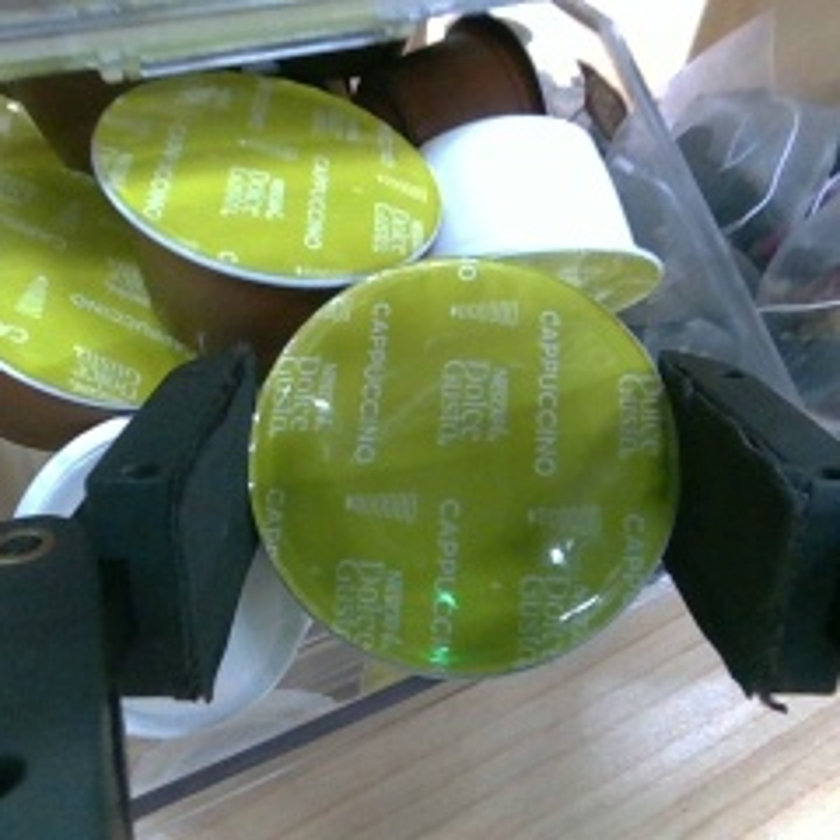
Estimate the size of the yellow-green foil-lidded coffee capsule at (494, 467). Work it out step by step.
Actual size ≈ 4.8 cm
Edges: (253, 467), (673, 467)
Size in the image = 673 − 253 = 420 px
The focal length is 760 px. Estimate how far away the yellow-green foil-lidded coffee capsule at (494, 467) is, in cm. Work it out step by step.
Depth = focal length × actual size ÷ size in the image = 760 × 4.8 ÷ 420 = 8.7 cm
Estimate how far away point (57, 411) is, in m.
0.117
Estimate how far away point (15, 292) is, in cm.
11.6
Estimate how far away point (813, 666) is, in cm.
7.3
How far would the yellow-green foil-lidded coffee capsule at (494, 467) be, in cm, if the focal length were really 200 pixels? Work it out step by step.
Depth = focal length × actual size ÷ size in the image = 200 × 4.8 ÷ 420 = 2.3 cm
